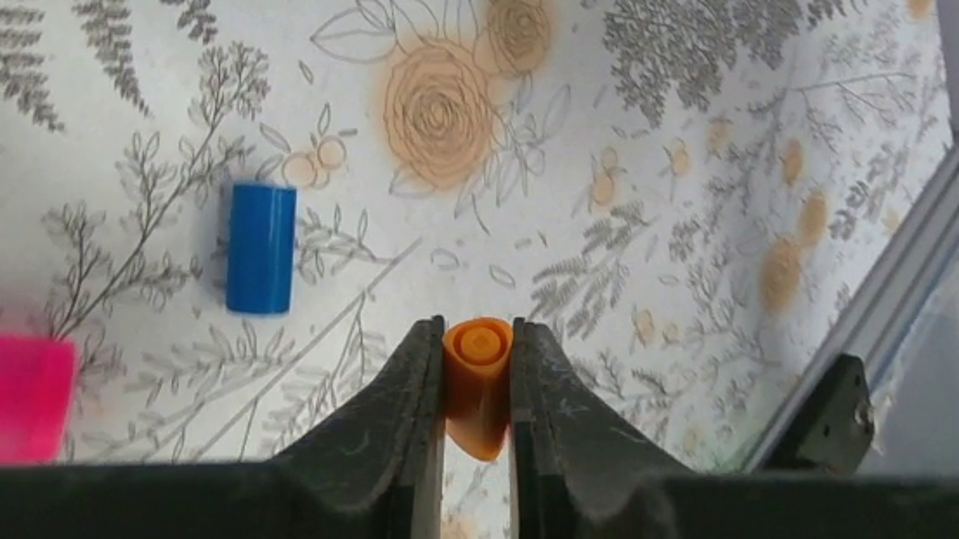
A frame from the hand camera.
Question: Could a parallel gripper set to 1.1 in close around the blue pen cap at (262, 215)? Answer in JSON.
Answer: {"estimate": true}

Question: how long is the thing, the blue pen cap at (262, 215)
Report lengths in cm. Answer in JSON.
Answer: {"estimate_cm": 3.0}

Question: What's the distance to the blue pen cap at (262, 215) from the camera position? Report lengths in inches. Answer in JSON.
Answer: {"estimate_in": 6.9}

